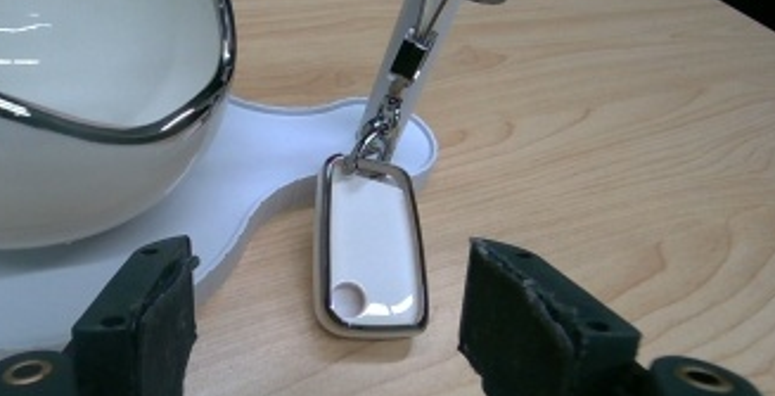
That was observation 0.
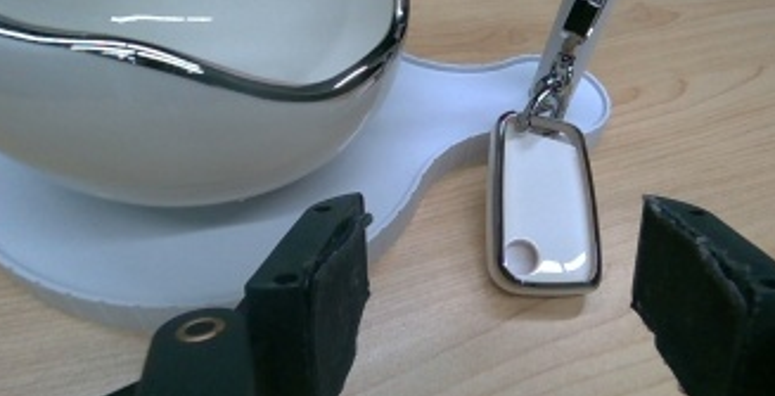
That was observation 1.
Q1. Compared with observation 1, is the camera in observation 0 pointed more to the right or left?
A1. Right

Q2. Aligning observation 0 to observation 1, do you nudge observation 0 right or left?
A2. Right

